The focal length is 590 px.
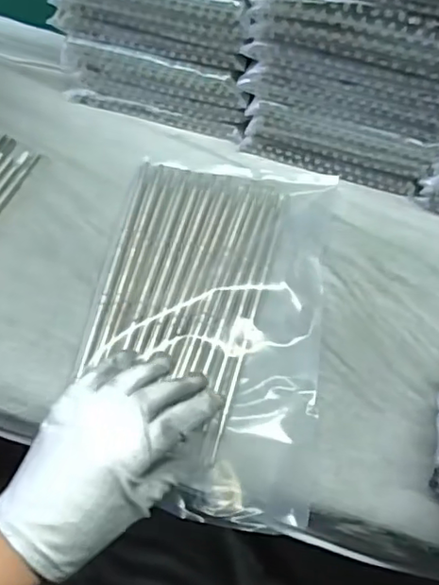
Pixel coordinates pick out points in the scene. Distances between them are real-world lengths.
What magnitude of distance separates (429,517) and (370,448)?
5.9cm

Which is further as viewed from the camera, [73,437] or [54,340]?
[54,340]

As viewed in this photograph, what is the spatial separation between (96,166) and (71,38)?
122 millimetres

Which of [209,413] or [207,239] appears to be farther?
[207,239]

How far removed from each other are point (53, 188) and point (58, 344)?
169mm

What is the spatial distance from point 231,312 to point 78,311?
0.123m

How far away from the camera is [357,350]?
47.3cm

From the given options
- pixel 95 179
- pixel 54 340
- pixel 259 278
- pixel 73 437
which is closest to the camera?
pixel 73 437

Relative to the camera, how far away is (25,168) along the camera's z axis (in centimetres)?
55.9

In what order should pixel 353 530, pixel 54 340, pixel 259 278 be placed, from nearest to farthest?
pixel 353 530, pixel 54 340, pixel 259 278

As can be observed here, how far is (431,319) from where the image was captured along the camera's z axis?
0.492m

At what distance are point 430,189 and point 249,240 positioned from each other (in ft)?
0.579

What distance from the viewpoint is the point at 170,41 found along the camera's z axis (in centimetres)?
54.6

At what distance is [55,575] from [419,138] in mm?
438

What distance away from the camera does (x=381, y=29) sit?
17.64 inches

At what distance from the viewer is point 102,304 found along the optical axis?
466 millimetres

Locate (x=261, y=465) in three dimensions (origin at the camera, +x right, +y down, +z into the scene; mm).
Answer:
(29, 121, 407)

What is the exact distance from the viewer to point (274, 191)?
1.832 ft

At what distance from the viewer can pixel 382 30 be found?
1.468 feet

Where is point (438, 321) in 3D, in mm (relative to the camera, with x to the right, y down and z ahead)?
(181, 25, 492)

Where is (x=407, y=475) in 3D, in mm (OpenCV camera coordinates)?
(132, 130, 414)

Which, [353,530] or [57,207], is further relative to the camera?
[57,207]

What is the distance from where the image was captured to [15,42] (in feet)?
2.164
